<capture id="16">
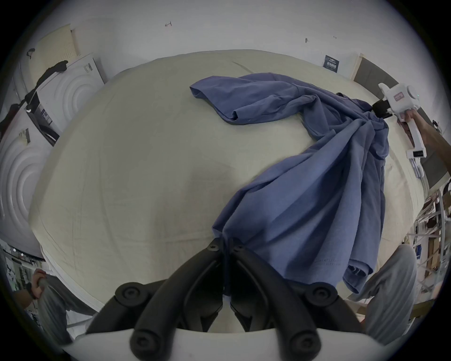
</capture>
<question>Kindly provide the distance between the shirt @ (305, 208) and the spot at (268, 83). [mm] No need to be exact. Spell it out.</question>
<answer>two hundred twelve millimetres</answer>
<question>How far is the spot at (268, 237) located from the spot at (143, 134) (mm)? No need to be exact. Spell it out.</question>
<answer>two hundred twenty-seven millimetres</answer>
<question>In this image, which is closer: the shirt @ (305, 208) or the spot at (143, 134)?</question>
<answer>the shirt @ (305, 208)</answer>
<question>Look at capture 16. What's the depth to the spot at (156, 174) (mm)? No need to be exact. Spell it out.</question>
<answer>one hundred forty-six millimetres</answer>
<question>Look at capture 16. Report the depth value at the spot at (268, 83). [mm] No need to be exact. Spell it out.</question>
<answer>one hundred ninety millimetres</answer>
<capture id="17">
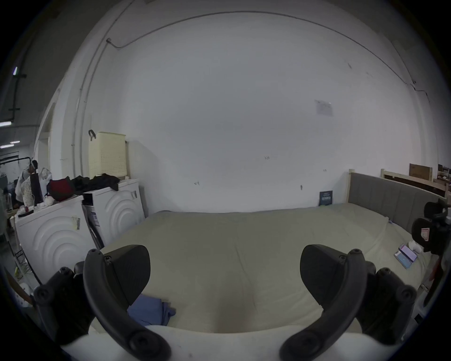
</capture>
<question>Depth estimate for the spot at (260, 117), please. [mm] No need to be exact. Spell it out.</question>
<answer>one thousand seventy-eight millimetres</answer>
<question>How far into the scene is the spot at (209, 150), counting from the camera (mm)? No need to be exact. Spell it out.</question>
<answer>one thousand one hundred sixty-eight millimetres</answer>
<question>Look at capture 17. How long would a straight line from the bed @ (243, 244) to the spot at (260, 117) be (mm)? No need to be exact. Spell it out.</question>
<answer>one thousand twenty millimetres</answer>
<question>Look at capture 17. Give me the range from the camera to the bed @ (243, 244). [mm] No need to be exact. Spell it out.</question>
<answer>six hundred seventy-eight millimetres</answer>
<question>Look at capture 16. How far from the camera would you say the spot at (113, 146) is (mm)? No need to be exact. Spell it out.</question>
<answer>one hundred seventy-four millimetres</answer>
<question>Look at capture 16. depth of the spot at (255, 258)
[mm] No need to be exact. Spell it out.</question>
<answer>seventy-five millimetres</answer>
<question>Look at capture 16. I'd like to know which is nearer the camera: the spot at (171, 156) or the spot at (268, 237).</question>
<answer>the spot at (268, 237)</answer>
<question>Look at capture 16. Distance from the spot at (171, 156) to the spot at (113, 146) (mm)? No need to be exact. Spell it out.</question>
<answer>one hundred thirty-two millimetres</answer>
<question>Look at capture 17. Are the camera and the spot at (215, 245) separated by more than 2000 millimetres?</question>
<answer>no</answer>
